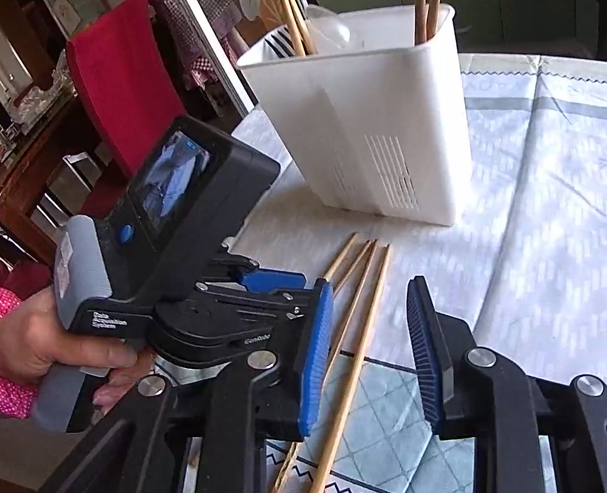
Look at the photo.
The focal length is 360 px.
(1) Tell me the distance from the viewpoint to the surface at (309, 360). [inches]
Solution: 3.4
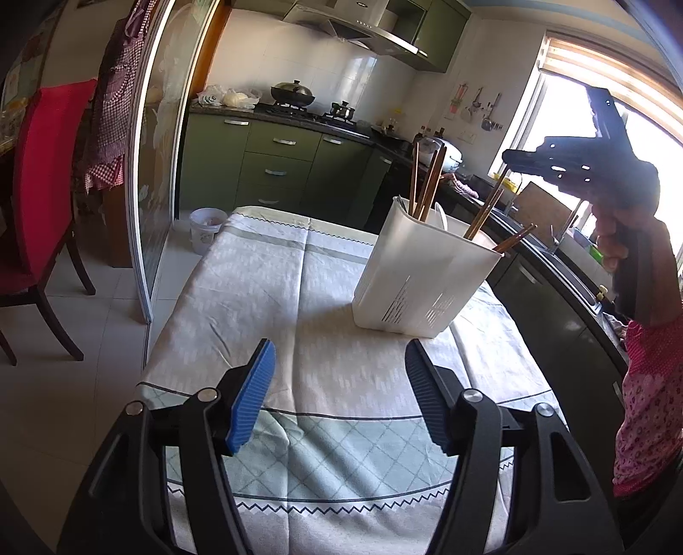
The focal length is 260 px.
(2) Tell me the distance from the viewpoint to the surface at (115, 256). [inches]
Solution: 40.7
